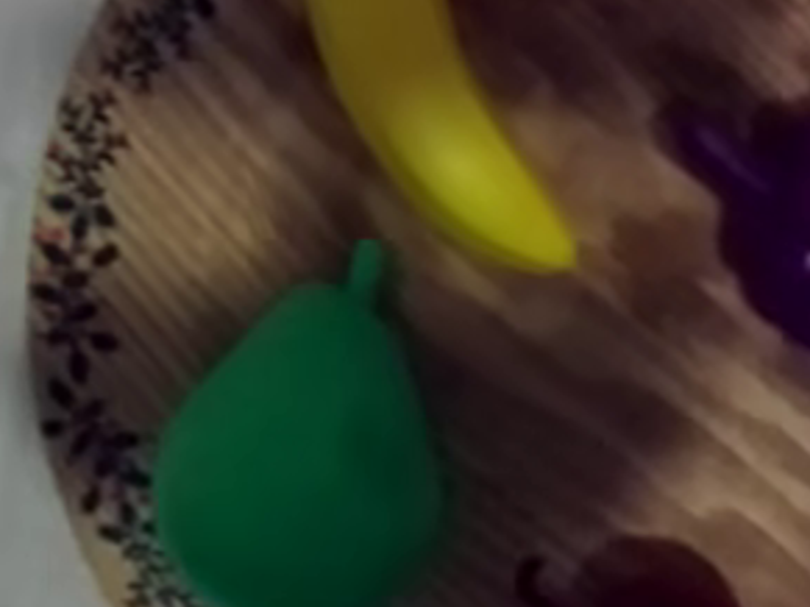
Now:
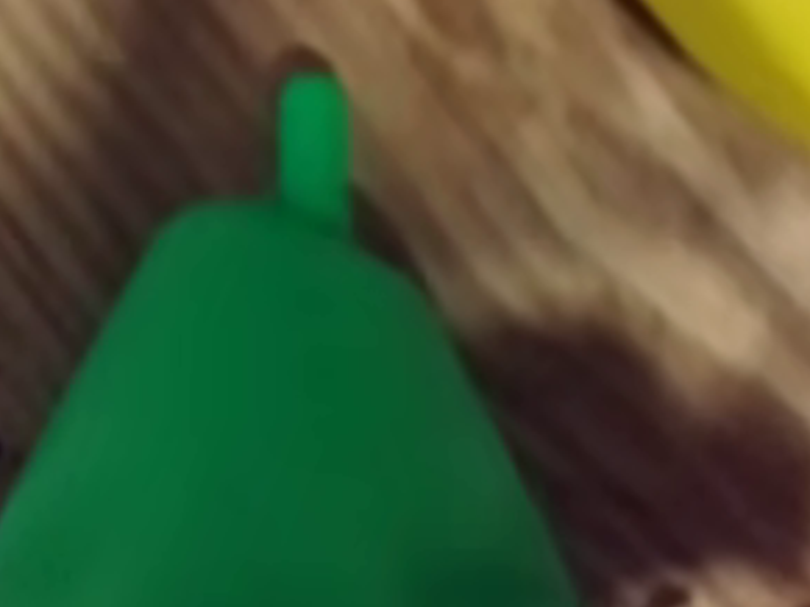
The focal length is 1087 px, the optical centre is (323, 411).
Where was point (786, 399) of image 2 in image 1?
[563, 415]
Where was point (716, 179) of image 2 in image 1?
[499, 301]
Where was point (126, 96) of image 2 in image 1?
[206, 295]
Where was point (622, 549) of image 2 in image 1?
[487, 512]
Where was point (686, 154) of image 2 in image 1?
[480, 290]
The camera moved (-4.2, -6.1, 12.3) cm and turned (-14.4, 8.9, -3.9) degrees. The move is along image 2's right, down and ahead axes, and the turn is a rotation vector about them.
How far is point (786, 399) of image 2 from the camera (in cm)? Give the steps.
Match in image 1: (563, 415)
Lens distortion: too large to triangulate
Depth ≈ 13.7 cm
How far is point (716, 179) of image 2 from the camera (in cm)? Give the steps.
Match in image 1: (499, 301)
Lens distortion: too large to triangulate
Depth ≈ 12.7 cm
